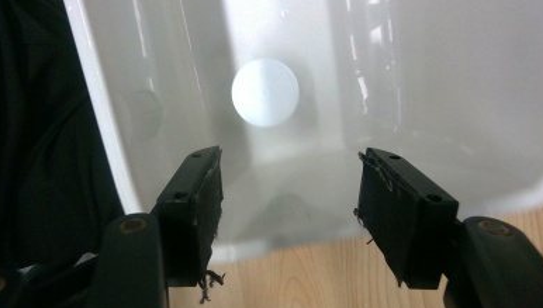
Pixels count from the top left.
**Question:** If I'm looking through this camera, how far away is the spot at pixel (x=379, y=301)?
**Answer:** 28 cm.

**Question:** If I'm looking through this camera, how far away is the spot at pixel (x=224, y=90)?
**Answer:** 24 cm.

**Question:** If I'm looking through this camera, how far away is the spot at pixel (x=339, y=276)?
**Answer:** 27 cm.

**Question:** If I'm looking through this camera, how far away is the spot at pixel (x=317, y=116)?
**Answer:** 24 cm.

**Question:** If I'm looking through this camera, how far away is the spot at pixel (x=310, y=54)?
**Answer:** 24 cm.

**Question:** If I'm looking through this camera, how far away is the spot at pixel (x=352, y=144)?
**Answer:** 25 cm.

